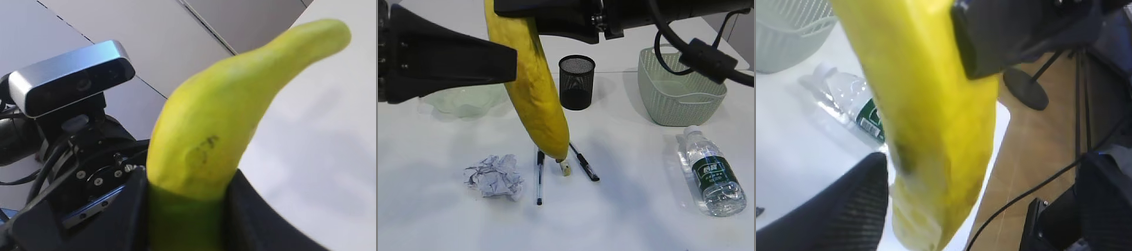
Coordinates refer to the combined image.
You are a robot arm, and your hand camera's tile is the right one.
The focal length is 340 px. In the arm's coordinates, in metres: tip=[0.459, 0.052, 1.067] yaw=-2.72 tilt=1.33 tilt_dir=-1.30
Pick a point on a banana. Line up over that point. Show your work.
Banana: at (915, 84)
Going straight down, the gripper lands at: (968, 190)
Offset right in the picture ≈ -0.039 m
Offset up in the picture ≈ 0.002 m
Picture right, in the arm's axes = (cos(yaw), sin(yaw)) = (cos(-2.72), sin(-2.72)) = (-0.912, -0.409)
Picture up, in the arm's axes = (-sin(yaw), cos(yaw)) = (0.409, -0.912)
Move = offset right · picture right + offset up · picture up = -0.039 · (-0.912, -0.409) + 0.002 · (0.409, -0.912) = (0.036, 0.014) m
Goal = tip + move = (0.459, 0.052) + (0.036, 0.014) = (0.495, 0.066) m
Distance to move = √(0.036² + 0.014²) = 0.039 m
Already lined up (within 0.02 m)? 0.039 ≥ 0.02, so no
